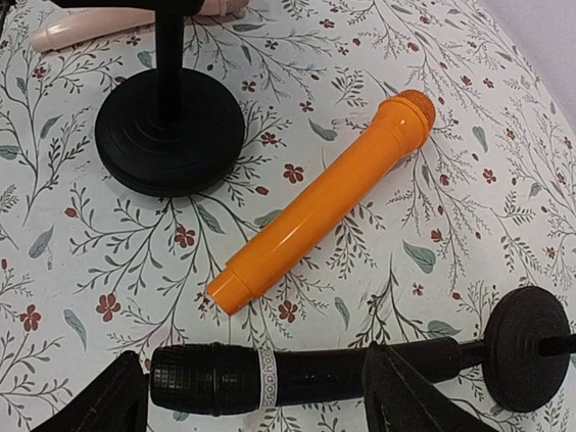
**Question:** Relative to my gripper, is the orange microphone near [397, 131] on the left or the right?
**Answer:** right

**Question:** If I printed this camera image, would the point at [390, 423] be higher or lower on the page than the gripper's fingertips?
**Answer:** lower

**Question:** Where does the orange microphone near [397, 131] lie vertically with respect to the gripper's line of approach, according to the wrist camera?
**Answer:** up: 23 millimeters

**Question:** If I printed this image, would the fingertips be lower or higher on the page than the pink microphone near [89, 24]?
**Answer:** lower

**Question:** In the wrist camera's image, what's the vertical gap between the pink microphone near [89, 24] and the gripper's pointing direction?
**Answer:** up: 111 millimeters

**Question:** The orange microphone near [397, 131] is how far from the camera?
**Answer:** 242 millimeters

